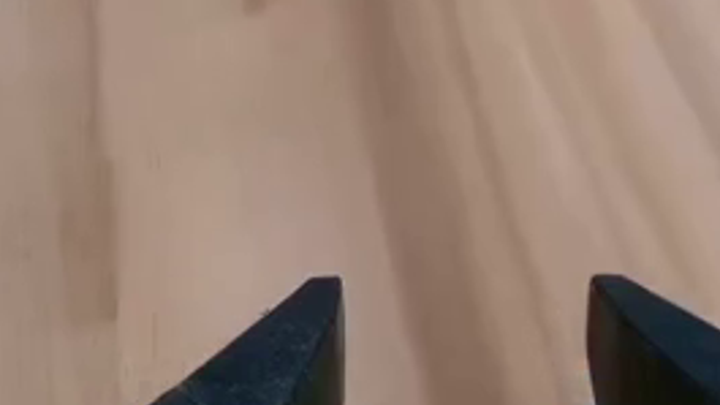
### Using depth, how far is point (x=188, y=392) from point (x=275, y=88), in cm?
33.3 centimeters.

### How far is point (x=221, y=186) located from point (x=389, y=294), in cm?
8.7 centimeters.

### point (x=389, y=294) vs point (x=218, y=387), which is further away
Point (x=389, y=294).

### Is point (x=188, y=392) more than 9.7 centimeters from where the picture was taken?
Nope.

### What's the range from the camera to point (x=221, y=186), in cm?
37.8 centimeters.

